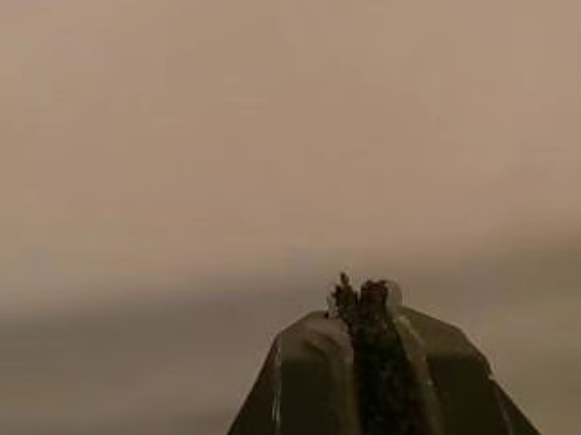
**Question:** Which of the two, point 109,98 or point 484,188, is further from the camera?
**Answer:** Point 109,98.

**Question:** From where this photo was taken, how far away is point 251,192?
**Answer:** 14.9 cm.

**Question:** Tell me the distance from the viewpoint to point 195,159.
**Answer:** 15.5 cm.

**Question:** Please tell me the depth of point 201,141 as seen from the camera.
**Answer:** 15.7 cm.

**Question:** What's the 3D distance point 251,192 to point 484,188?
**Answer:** 4.6 cm.

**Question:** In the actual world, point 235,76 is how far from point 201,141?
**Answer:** 1.7 cm.

